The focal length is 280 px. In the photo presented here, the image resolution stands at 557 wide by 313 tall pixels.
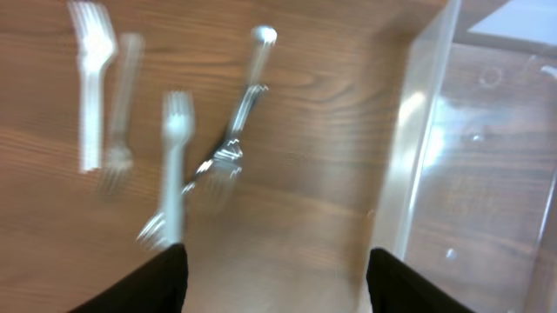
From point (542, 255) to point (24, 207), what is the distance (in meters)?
0.554

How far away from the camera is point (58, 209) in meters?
0.312

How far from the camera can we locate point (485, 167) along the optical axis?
28.0cm

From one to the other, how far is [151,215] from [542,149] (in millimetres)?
404

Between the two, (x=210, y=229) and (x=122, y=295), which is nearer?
(x=122, y=295)

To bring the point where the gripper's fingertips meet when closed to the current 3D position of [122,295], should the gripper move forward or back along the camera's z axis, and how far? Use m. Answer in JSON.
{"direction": "back", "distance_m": 0.034}

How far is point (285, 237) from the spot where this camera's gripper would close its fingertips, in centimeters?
20.9

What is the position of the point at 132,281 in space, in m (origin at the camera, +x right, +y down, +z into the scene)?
(-0.035, 0.030, 0.067)

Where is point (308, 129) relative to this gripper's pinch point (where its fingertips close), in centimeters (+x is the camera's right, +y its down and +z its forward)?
(3.0, -6.2, 19.4)

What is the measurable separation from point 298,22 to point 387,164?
170 millimetres

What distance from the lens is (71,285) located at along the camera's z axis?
0.318 m

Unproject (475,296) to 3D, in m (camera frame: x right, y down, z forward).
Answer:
(0.202, 0.144, 0.289)

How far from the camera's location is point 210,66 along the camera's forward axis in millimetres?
291

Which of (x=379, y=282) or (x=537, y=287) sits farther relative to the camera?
(x=537, y=287)

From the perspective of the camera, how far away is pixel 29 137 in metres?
0.309

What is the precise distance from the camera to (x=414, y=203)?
287mm

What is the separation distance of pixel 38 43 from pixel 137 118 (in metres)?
0.135

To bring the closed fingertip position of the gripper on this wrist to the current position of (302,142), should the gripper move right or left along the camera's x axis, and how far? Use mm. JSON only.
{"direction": "right", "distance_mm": 24}

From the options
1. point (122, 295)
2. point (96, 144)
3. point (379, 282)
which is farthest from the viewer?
point (96, 144)

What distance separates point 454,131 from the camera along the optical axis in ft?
0.916

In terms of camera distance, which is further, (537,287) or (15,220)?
(15,220)

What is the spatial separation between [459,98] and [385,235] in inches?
6.09

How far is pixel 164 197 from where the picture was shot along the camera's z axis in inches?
11.95

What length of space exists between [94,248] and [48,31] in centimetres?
24.0

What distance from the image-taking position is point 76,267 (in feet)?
1.036

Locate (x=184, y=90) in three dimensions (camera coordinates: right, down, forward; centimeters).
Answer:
(-9.9, -7.0, 29.5)

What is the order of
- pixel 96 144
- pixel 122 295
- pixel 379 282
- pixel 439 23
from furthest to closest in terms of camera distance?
1. pixel 96 144
2. pixel 439 23
3. pixel 379 282
4. pixel 122 295
